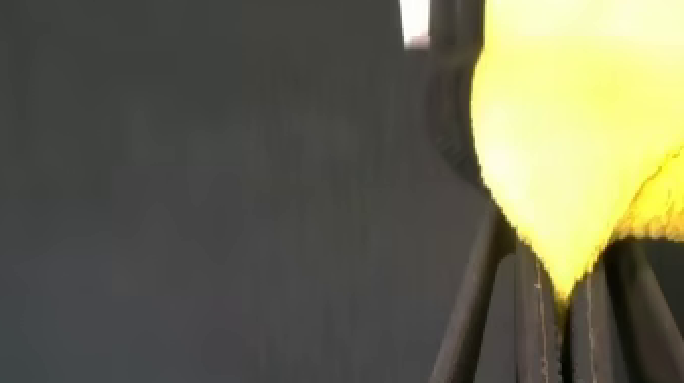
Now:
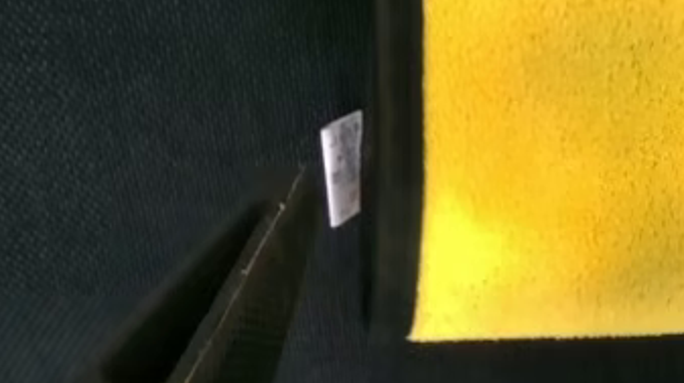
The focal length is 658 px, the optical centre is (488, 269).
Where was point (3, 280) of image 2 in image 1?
[136, 79]
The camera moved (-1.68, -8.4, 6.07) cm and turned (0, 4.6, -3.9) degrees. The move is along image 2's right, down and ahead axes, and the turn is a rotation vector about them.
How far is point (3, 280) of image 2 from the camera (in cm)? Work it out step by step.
Same point in image 1: (136, 79)
Lens distortion: too large to triangulate
Estimated depth ≈ 17.3 cm
